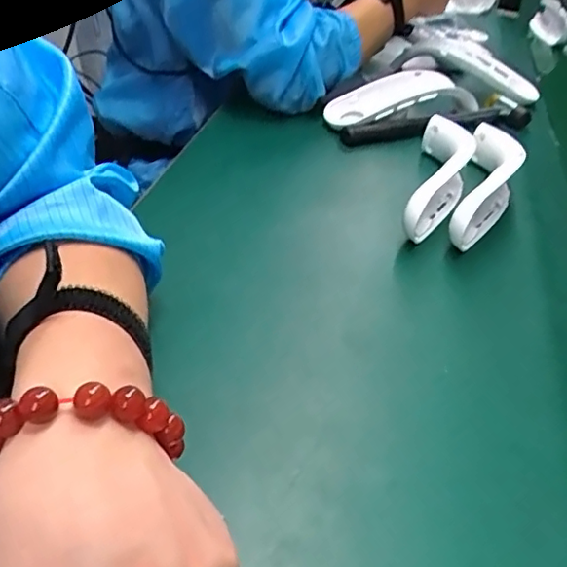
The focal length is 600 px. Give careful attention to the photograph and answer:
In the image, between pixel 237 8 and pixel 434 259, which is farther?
pixel 237 8

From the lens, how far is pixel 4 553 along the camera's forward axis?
18.9cm

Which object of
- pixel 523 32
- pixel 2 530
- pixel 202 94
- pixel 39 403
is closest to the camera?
pixel 2 530

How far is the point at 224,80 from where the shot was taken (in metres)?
0.689

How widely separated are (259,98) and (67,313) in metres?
0.459

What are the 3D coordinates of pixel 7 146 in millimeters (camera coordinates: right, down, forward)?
(-141, -70, 304)

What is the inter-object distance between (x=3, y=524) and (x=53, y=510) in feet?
0.057

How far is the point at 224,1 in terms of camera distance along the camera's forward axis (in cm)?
61.6

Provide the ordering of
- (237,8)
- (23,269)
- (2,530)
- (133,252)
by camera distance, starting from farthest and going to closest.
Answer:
(237,8)
(133,252)
(23,269)
(2,530)

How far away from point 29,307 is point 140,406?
0.254 feet

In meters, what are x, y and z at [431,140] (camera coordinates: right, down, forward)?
(0.150, -0.145, 0.608)

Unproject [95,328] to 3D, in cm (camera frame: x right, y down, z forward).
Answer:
(-8.5, 2.1, 27.2)

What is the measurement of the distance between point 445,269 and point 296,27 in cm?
31.3

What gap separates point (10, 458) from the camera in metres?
0.214

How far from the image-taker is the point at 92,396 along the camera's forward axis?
22.3 centimetres

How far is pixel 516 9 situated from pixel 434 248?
83.6 centimetres

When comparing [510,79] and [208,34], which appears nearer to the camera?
[208,34]

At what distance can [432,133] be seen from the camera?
1.999ft

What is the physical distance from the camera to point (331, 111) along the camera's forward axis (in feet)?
2.199

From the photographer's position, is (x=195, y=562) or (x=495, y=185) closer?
(x=195, y=562)

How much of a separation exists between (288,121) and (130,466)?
50.7 cm

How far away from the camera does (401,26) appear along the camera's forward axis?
70.3cm

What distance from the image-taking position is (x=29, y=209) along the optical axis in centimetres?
31.4
